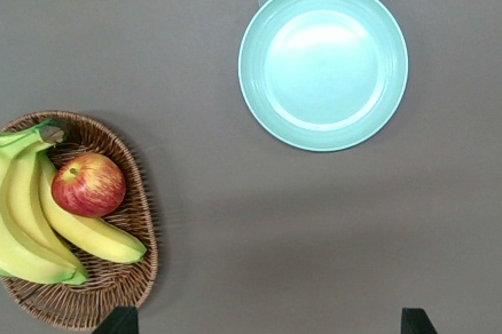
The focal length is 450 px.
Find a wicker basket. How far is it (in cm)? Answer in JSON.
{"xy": [64, 305], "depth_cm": 56.2}
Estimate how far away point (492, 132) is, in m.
0.546
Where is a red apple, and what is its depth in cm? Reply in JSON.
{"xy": [87, 185], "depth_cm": 48.7}
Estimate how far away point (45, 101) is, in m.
0.549
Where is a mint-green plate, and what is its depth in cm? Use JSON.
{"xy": [322, 50], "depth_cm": 53.0}
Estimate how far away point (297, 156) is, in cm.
55.4
